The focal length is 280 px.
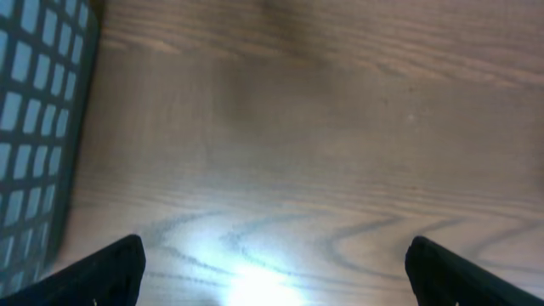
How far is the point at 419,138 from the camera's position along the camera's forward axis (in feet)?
1.167

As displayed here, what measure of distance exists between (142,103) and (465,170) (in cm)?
41.6

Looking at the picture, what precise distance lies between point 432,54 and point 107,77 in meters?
0.405

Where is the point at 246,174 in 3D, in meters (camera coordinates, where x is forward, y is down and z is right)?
(0.330, 0.025, -0.033)

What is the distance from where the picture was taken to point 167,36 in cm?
32.4

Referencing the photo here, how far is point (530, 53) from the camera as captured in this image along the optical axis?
1.236ft

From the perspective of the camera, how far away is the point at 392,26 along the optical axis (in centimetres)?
35.6

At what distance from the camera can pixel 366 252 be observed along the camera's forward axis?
34.4cm

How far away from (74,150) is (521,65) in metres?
0.576

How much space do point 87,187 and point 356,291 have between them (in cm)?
34.4

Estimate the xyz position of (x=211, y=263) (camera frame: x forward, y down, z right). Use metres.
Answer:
(0.323, 0.129, -0.074)

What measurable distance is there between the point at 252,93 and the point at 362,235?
0.222 m

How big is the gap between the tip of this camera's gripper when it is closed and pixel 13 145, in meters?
0.218

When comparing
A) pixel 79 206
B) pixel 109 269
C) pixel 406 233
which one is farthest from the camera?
pixel 406 233

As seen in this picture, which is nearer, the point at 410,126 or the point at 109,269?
the point at 109,269

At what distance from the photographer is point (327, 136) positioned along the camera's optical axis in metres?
0.343

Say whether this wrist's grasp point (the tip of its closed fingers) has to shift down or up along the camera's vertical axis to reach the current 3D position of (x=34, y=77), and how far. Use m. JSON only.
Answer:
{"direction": "up", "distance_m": 0.092}

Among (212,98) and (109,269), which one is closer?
(109,269)

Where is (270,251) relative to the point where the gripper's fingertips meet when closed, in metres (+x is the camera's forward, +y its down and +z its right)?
(0.236, 0.083, -0.003)

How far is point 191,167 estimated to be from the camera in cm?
32.4

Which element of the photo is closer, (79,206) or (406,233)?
(79,206)

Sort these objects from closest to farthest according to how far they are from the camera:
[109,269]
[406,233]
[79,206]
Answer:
[109,269]
[79,206]
[406,233]

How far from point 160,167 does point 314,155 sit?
0.604 feet

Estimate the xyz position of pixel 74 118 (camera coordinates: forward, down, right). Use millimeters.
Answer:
(286, -37, -209)

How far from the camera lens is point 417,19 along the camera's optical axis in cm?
36.0

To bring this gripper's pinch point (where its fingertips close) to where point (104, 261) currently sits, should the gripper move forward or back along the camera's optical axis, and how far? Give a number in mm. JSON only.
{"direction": "back", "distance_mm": 17}

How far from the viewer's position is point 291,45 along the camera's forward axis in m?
0.340
